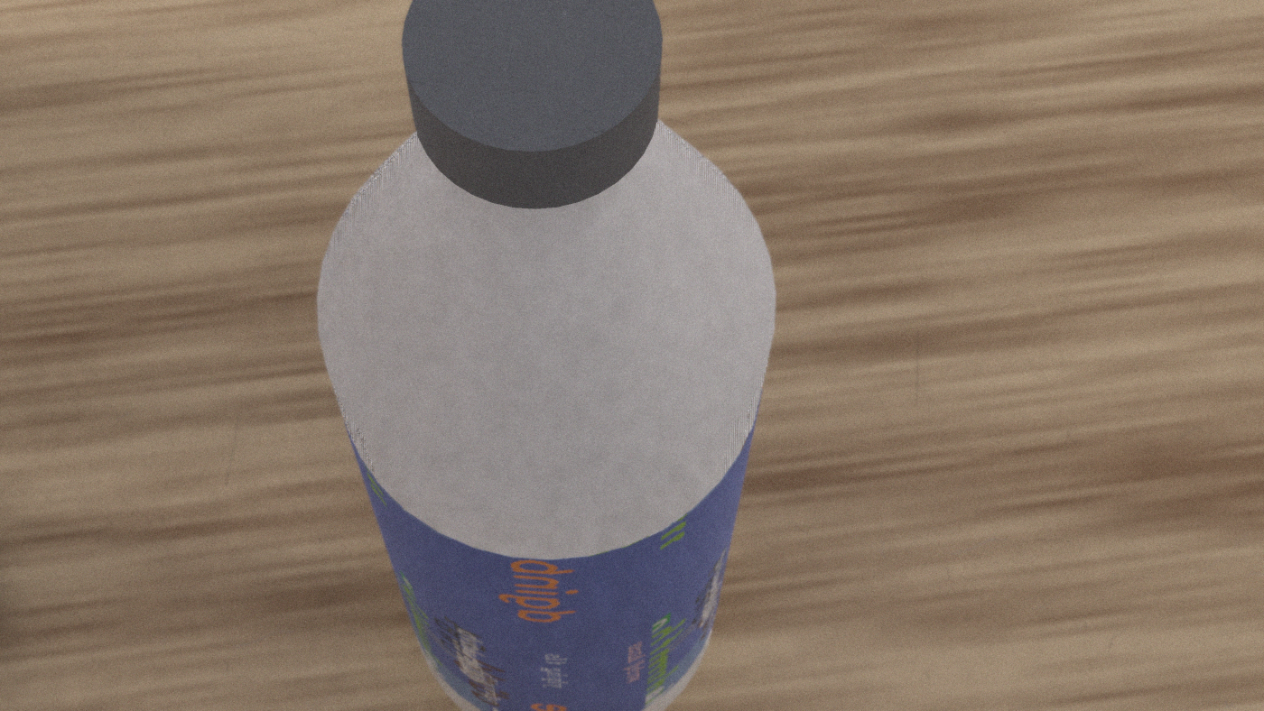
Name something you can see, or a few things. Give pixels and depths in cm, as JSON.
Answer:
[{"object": "bottle", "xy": [549, 357], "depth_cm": 23.3}]

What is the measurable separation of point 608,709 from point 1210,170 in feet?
0.692

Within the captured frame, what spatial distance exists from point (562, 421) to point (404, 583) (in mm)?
100

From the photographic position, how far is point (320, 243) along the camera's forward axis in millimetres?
438

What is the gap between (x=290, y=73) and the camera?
458 mm

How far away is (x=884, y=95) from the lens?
0.459 meters

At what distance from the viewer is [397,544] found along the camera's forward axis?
301 mm

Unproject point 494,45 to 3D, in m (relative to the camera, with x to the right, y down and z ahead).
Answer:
(-0.016, -0.036, 0.205)

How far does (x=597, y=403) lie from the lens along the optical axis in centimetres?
24.0

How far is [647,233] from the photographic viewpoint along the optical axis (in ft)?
0.753

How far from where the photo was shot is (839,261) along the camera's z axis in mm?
438

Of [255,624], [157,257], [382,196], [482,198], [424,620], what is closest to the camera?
[482,198]

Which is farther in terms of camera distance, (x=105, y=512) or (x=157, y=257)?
(x=157, y=257)

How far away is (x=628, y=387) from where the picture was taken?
0.788 ft

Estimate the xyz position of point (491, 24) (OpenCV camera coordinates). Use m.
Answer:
(-0.016, -0.038, 0.207)

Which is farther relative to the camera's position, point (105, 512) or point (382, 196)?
point (105, 512)

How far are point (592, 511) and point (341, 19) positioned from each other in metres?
0.249

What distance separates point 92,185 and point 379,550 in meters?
0.122
